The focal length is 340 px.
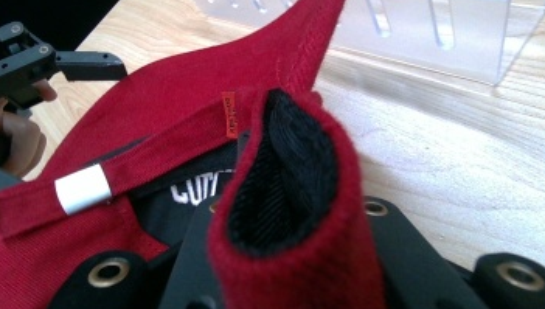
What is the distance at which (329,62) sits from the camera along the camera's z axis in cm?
26.6

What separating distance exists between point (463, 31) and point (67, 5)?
675mm

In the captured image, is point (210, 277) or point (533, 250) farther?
point (533, 250)

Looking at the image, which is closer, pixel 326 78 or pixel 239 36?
pixel 326 78

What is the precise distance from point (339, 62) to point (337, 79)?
0.02m

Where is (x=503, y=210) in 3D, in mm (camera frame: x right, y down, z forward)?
(115, 28, 176)

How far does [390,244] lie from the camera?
7.0 cm

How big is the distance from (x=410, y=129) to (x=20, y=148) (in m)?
0.27

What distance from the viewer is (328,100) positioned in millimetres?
250

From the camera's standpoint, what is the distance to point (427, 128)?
21.0 centimetres

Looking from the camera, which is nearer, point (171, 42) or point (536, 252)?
point (536, 252)

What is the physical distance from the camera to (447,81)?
0.22 metres

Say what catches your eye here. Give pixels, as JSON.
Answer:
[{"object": "white-tipped strap", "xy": [81, 188]}]

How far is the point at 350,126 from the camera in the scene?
0.23 meters

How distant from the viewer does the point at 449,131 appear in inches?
8.04

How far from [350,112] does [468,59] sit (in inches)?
2.94

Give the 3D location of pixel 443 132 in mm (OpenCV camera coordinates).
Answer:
(101, -13, 205)

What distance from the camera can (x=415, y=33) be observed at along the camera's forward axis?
0.20 m
